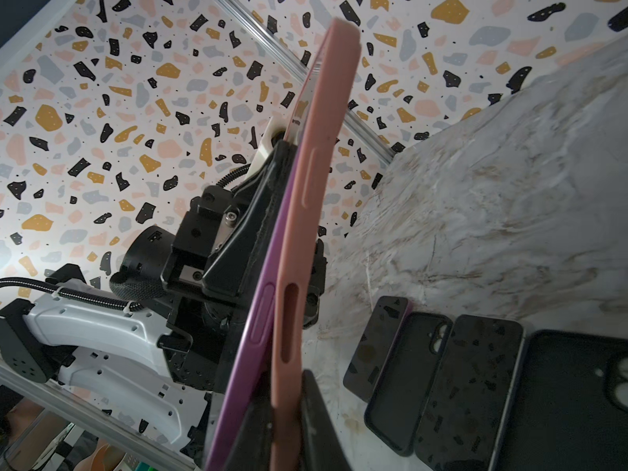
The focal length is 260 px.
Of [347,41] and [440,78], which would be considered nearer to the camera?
[347,41]

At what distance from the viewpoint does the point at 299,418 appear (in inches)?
3.08

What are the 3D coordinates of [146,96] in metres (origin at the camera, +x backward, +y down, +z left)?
(-0.688, -0.363, 0.467)

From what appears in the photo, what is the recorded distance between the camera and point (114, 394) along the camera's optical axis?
1.093 ft

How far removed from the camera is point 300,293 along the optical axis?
0.081 metres

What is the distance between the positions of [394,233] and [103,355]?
533 mm

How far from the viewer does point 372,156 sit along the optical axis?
894 mm

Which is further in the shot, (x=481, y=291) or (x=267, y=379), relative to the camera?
(x=481, y=291)

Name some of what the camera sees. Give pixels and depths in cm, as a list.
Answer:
- purple phone [254, 334]: 7.9 cm
- pink case [307, 244]: 8.2 cm

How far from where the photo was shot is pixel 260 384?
81mm

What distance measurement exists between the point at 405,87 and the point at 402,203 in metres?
0.289

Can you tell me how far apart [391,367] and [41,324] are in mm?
417

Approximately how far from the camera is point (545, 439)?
0.216 m

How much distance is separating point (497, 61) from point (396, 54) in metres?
0.199

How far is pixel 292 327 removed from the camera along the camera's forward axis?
8.0 cm

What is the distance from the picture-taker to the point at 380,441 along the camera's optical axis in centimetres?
31.4

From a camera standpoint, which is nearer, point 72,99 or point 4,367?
point 4,367

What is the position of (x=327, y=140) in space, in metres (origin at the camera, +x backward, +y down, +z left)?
(-0.085, -0.028, -0.004)
